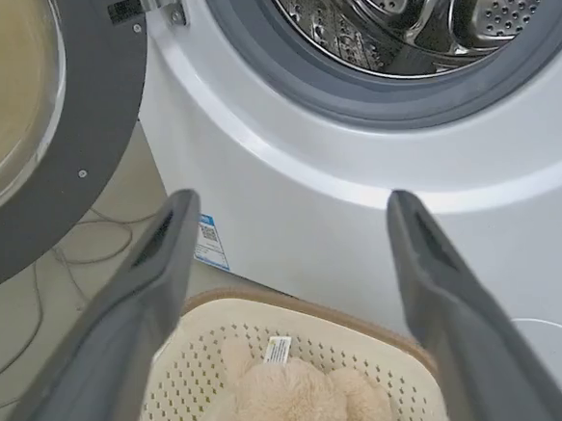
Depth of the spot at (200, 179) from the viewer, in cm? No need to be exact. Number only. 60
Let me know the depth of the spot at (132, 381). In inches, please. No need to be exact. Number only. 3
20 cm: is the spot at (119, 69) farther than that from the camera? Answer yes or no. yes
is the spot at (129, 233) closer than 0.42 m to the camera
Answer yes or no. no
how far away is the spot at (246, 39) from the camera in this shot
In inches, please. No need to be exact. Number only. 18
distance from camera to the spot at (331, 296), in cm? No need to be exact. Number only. 61
